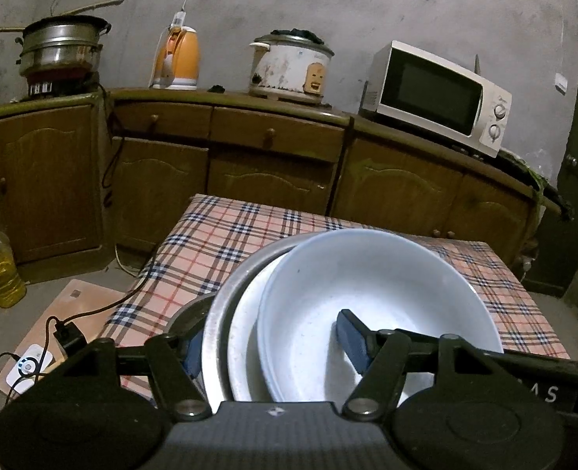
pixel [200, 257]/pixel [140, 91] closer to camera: pixel [200, 257]
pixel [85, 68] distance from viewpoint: 70.1cm
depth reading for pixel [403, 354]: 8.5cm
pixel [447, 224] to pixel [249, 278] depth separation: 70.6cm
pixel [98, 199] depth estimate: 87.1cm
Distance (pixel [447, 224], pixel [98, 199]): 117.3cm
